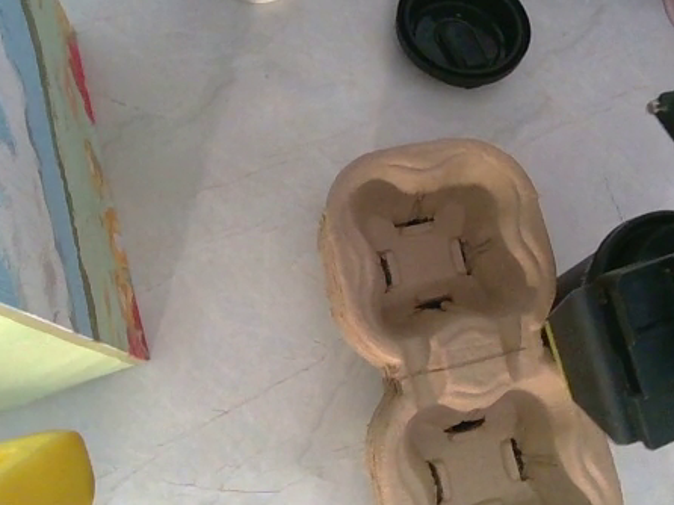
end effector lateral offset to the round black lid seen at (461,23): 2.1 in to the right.
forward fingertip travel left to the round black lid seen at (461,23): 14.4 in.
